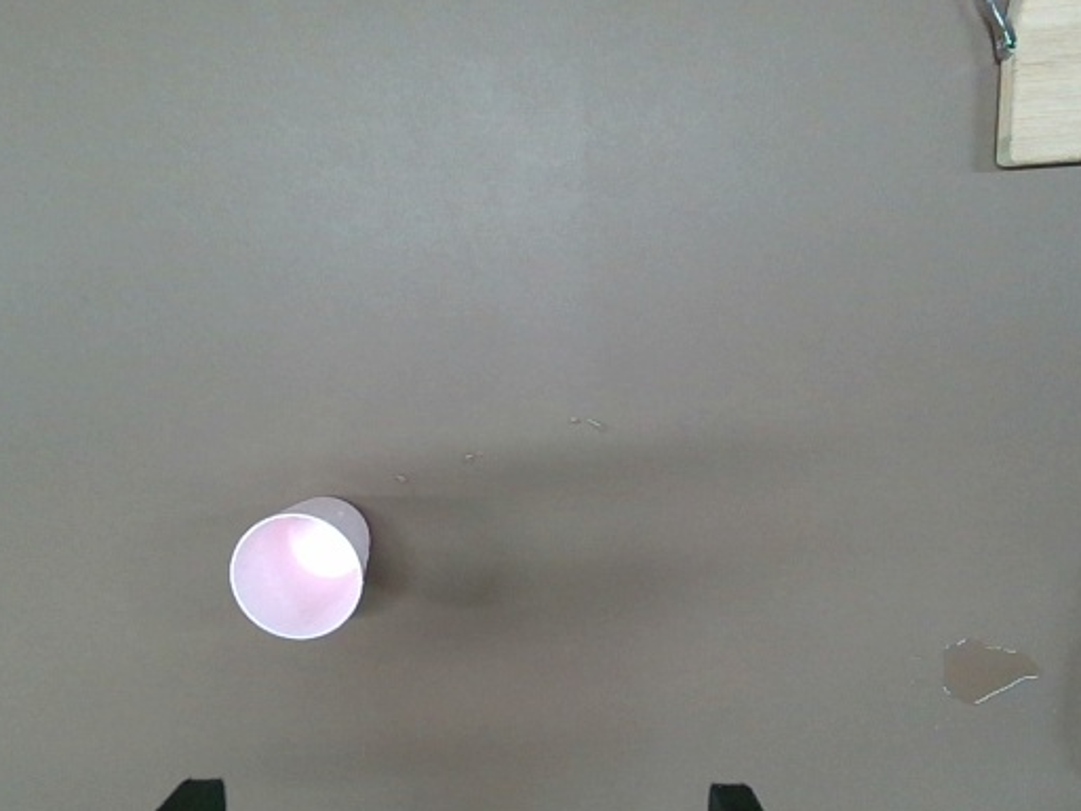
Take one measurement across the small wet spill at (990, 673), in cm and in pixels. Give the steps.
Actual size: about 6.9 cm
Opposite edges: (945, 673), (1039, 673)
Size in pixels = 1039 - 945 = 94 px
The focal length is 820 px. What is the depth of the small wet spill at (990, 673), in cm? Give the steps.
Distance from the camera = focal length * actual size / size in pixels = 820 * 6.9 / 94 = 60.2 cm
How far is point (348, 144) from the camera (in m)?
0.489
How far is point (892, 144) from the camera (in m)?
0.492
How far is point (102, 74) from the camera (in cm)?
47.8
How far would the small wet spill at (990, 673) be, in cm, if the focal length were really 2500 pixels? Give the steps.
Distance from the camera = focal length * actual size / size in pixels = 2500 * 6.9 / 94 = 183.5 cm
